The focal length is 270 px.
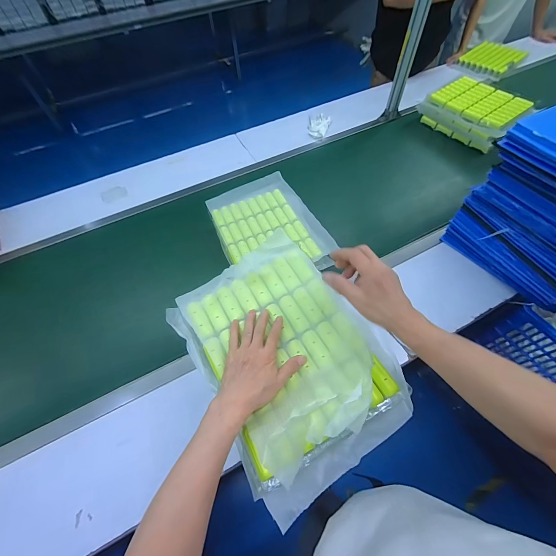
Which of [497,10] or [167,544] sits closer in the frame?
[167,544]

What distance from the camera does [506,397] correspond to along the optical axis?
317mm

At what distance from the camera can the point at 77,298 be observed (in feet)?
4.09

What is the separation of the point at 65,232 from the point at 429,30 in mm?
2054

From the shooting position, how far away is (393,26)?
126.9 centimetres

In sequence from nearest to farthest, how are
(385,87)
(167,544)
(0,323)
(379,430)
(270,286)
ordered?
(167,544), (379,430), (270,286), (0,323), (385,87)

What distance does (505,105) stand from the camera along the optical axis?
45.05 inches

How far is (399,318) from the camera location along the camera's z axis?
367 millimetres

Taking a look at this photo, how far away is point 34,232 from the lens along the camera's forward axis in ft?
3.51

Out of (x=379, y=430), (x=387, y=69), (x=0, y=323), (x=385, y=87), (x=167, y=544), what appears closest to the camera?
(x=167, y=544)

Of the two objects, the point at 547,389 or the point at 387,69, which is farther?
the point at 387,69

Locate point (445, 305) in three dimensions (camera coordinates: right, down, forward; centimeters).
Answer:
(50.8, 8.5, 82.6)

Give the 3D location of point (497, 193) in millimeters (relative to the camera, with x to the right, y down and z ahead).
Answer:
(576, -221, 714)

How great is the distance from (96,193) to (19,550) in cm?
113.7

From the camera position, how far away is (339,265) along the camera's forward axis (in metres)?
0.44

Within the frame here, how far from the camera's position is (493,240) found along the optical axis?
77.9 cm

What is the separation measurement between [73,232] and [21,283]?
29.6cm

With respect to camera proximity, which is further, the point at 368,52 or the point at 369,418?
the point at 368,52

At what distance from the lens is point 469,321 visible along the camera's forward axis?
0.77 meters

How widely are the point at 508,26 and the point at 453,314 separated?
2217 millimetres

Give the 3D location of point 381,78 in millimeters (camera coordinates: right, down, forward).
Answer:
(607, -1170, 1601)

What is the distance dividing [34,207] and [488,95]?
76.47 inches

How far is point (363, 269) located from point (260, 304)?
0.722ft
